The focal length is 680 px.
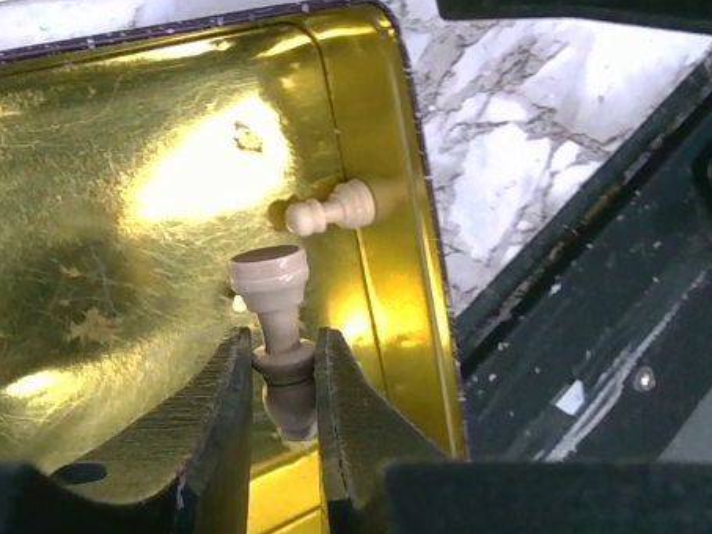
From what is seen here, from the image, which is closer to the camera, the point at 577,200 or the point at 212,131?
the point at 212,131

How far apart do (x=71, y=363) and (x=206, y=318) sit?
0.04 m

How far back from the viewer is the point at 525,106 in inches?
10.85

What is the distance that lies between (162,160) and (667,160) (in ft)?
0.78

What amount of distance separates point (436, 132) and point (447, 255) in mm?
47

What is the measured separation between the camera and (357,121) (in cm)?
21.2

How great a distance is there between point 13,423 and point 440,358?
0.13 meters

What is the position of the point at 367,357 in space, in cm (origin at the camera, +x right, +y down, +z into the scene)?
(0.4, 3.2, 24.6)

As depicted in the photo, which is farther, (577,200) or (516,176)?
(577,200)

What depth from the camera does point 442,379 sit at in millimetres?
220

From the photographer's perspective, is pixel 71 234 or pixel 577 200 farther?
pixel 577 200

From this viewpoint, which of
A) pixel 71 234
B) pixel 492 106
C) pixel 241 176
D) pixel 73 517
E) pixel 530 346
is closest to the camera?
pixel 73 517

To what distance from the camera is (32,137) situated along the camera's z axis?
182 mm

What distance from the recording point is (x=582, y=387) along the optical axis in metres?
0.32

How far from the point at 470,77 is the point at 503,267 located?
0.256 ft

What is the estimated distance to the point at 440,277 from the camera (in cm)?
20.3

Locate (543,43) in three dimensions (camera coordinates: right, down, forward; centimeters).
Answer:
(7.4, -9.0, 27.5)

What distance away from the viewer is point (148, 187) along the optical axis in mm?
200

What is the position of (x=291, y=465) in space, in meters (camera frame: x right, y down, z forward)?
(-0.023, 0.069, 0.236)

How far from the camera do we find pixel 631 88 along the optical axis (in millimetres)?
304

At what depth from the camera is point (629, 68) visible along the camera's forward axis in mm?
302

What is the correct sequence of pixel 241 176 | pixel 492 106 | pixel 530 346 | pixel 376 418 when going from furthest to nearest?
pixel 530 346 → pixel 492 106 → pixel 241 176 → pixel 376 418

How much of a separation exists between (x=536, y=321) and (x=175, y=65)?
18.6 centimetres
